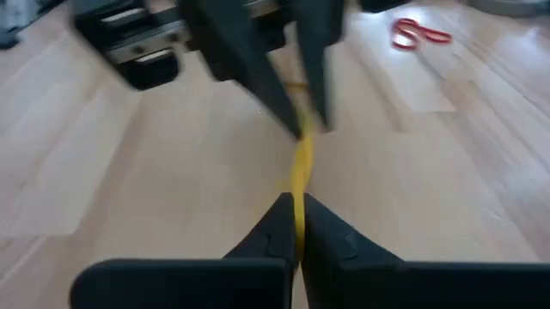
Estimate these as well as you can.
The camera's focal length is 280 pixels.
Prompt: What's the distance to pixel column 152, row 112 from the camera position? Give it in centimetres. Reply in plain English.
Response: Pixel column 152, row 112 is at a depth of 23.3 cm.

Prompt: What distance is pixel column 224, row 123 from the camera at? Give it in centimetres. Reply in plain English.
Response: The depth of pixel column 224, row 123 is 22.2 cm.

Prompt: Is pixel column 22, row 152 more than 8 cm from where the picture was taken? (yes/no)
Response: Yes

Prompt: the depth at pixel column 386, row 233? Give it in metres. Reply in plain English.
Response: Along the camera's viewing axis, pixel column 386, row 233 is 0.155 m out.

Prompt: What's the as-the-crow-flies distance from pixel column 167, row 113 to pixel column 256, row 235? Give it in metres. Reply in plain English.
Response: The real-world distance between pixel column 167, row 113 and pixel column 256, row 235 is approximately 0.191 m.

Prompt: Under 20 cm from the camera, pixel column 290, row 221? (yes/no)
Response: Yes

